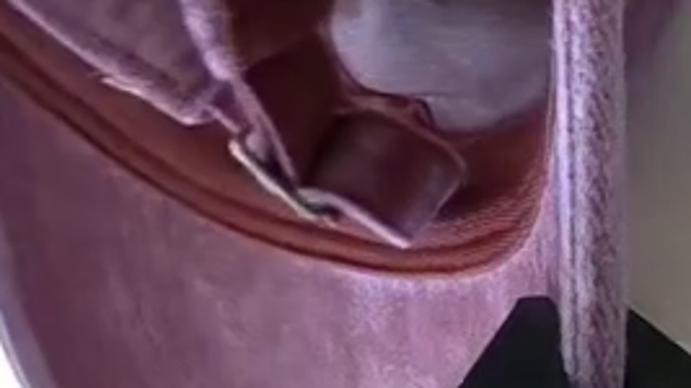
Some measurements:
Give me the range from the camera to the hat at pixel (586, 275). Use inches. No need to be exact.
Answer: about 3 in
What distance separates the spot at (94, 373) from the camera, in inches? No need to be exact.
Answer: about 7 in
Assess if the spot at (16, 55) is at a larger distance from the camera than the spot at (438, 97).
Answer: yes
As seen in the photo, which lies farther from the camera: the spot at (236, 384) or the spot at (430, 205)?
Answer: the spot at (236, 384)
Is it the case that the spot at (531, 353) is closer to the camera than the spot at (161, 89)?
Answer: yes
Not the pixel distance, the real one: how far is the spot at (161, 89) from the spot at (430, 205), in inches? No need to be exact.
Answer: about 2 in
